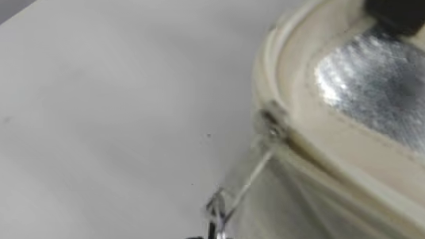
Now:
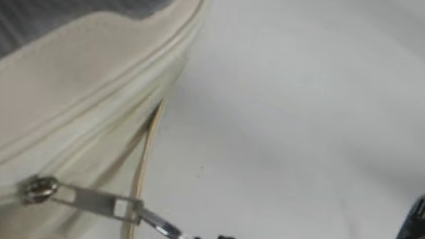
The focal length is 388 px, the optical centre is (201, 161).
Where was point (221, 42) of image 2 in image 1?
out of view
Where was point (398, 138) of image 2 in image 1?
out of view
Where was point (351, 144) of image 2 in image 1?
out of view
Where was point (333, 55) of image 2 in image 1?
out of view
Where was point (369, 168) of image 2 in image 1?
out of view
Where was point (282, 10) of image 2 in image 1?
out of view
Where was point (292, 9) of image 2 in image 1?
out of view
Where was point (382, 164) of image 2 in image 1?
out of view
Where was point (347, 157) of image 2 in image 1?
out of view
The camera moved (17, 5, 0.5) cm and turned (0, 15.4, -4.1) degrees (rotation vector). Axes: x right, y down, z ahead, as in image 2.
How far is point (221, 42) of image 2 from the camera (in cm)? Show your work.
In image 1: out of view, so can't triangulate
Depth: about 27.1 cm
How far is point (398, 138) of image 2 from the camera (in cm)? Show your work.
In image 1: out of view, so can't triangulate
Depth: about 29.2 cm
